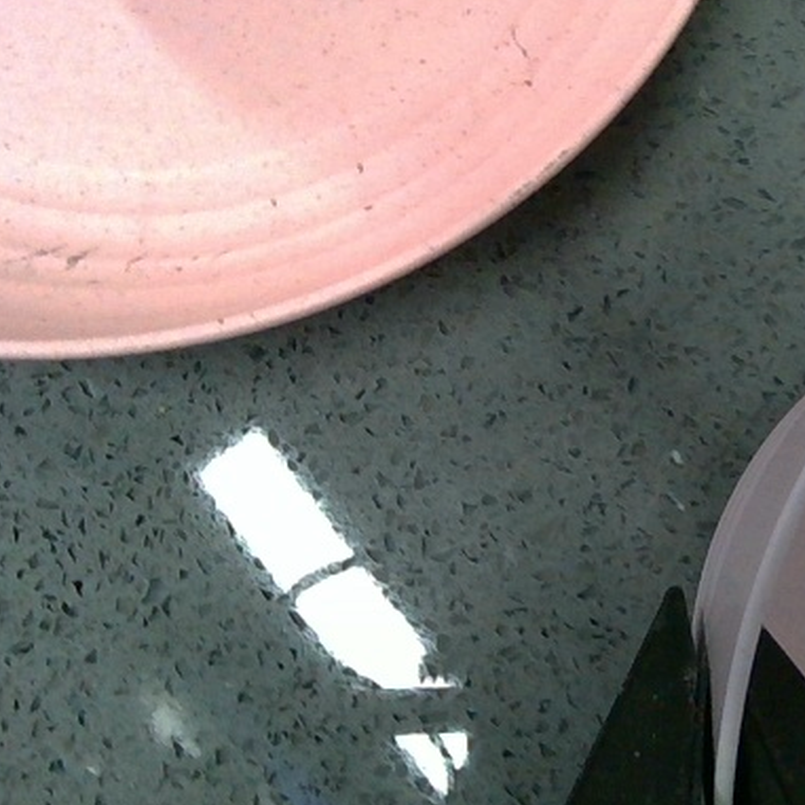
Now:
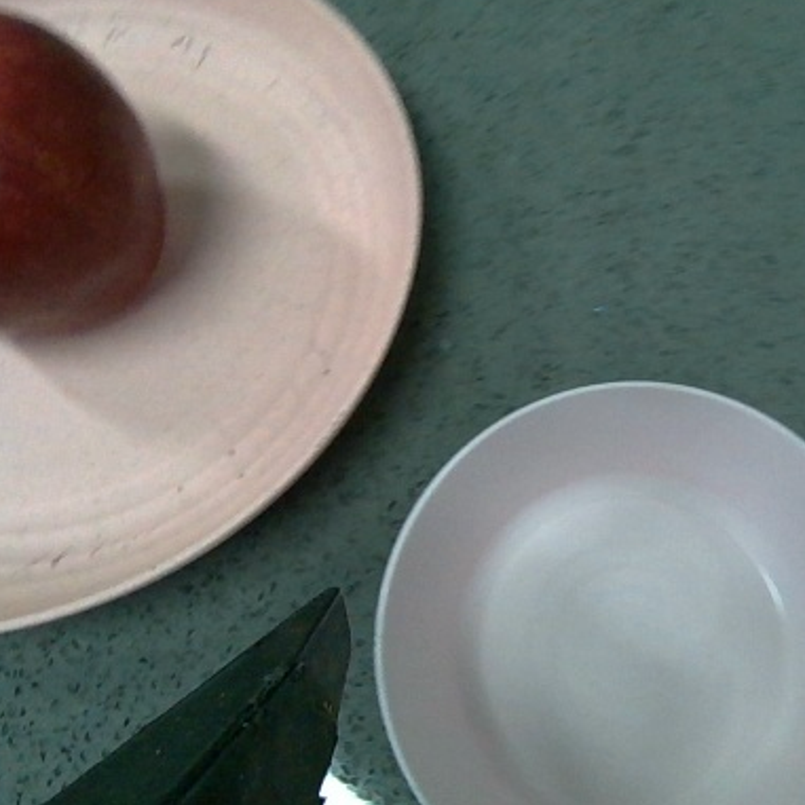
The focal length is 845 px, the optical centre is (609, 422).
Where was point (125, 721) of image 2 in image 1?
[138, 518]
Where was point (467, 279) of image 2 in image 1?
[757, 2]
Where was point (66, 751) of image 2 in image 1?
[50, 536]
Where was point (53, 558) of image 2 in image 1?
[71, 256]
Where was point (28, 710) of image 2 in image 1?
[4, 465]
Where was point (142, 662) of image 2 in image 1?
[175, 441]
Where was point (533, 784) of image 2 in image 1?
hidden
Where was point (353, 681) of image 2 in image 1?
[467, 550]
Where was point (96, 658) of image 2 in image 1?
[110, 416]
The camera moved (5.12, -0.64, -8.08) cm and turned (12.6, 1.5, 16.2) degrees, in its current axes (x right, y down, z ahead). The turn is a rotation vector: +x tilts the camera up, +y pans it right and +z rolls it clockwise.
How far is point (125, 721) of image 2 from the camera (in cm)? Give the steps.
Match in image 1: (138, 518)
Lens distortion: small
Corrected for the turn = (138, 518) rotated by (-12.6, -1.5, -16.2) degrees = (151, 861)
Parallax in y = 861 - 721 = 140 px
Pixels from centre = 861 - 422 = 439 px
Depth = (focal length * move down - pixels from centre * move ahead) / parallax = (845 * (-0.64) - 439 * (-8.08)) / 140 = (-540.8 - (-3547.12)) / 140 = 3006.32 / 140 = 21.5 cm
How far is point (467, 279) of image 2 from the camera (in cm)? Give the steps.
Match in image 1: (757, 2)
Lens distortion: small
Corrected for the turn = (757, 2) rotated by (-12.6, -1.5, -16.2) degrees = (636, 194)
Parallax in x = 636 - 467 = 169 px
Pixels from centre = 636 - 609 = 27 px
Depth = (focal length * move right - pixels from centre * move ahead) / parallax = (845 * 5.12 - 27 * (-8.08)) / 169 = (4326.4 - (-218.16)) / 169 = 4544.56 / 169 = 26.9 cm
